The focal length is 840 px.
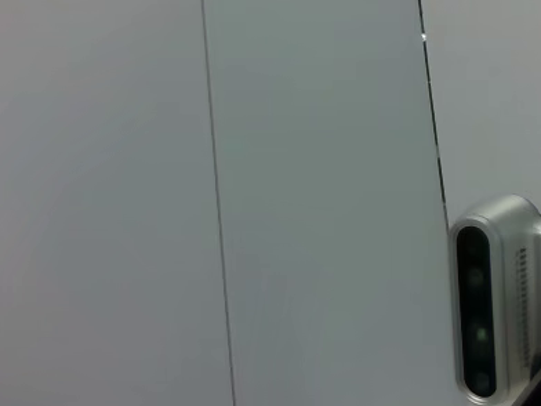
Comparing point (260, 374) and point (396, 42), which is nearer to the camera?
point (260, 374)

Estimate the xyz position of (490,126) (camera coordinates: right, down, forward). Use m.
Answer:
(0.239, -0.084, 0.928)

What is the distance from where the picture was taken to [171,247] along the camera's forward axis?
0.61m

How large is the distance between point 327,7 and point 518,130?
0.837ft

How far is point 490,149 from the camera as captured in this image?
930 millimetres

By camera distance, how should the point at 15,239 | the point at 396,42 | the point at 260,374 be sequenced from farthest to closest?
1. the point at 396,42
2. the point at 260,374
3. the point at 15,239

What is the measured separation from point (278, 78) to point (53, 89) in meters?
0.25

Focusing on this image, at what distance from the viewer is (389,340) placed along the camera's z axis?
0.83 metres

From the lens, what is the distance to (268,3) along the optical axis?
0.74 meters

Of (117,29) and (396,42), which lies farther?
(396,42)

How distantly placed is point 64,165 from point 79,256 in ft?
0.20

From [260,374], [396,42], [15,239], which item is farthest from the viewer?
[396,42]

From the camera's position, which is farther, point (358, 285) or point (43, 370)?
point (358, 285)

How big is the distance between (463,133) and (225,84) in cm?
36.6

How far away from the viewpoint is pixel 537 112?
898 millimetres

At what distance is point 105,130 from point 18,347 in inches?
6.23

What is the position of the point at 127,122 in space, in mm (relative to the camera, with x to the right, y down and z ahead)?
(-101, -57, 588)

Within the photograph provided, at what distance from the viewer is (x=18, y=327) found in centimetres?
49.8

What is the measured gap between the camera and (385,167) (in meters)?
0.86

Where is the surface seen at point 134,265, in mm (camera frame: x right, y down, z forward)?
(-93, 43, 576)

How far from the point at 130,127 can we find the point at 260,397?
9.32 inches

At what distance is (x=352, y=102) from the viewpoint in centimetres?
83.0

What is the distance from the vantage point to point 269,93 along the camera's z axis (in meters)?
0.73
